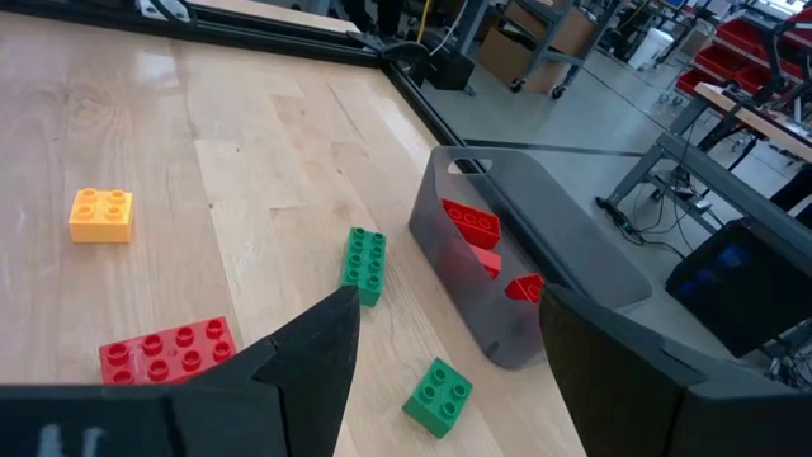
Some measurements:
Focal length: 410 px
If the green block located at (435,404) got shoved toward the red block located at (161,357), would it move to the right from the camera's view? No.
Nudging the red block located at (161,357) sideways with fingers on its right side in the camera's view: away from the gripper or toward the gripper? Away from the gripper.
